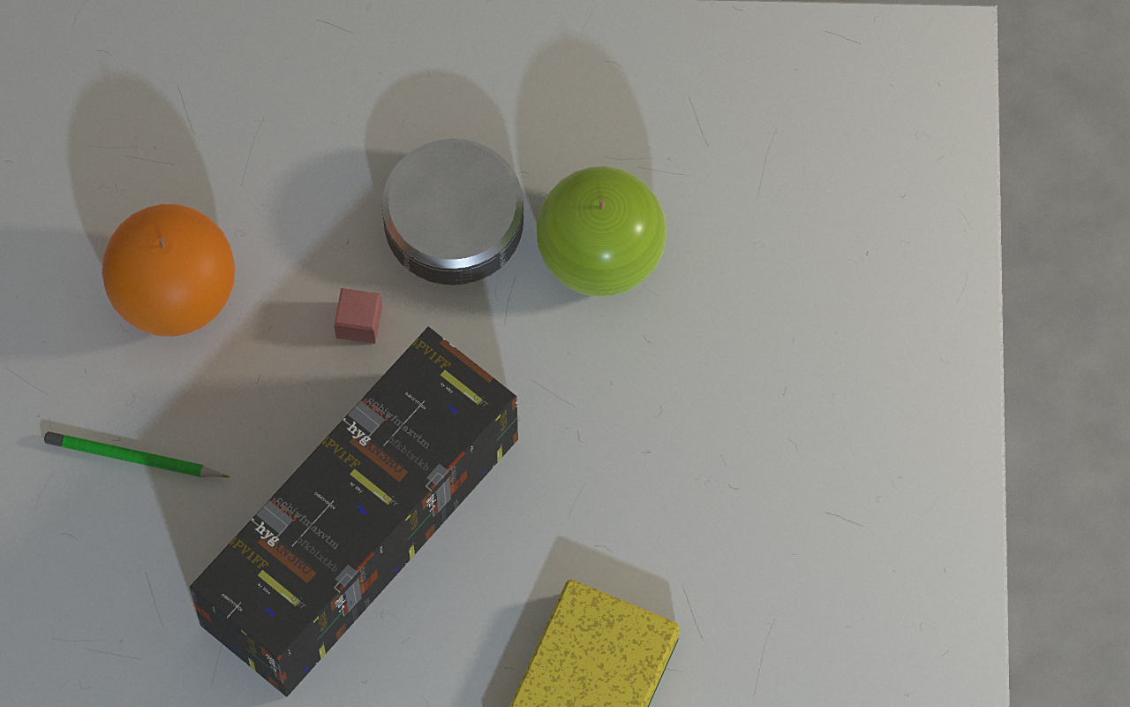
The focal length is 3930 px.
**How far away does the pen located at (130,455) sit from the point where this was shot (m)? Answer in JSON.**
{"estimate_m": 2.33}

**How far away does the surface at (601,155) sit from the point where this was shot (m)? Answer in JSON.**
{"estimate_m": 2.41}

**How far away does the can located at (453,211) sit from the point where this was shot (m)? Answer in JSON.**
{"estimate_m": 2.36}

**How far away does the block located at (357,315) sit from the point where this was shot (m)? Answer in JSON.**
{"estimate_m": 2.35}

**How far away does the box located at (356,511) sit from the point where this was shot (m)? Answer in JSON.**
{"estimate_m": 2.25}

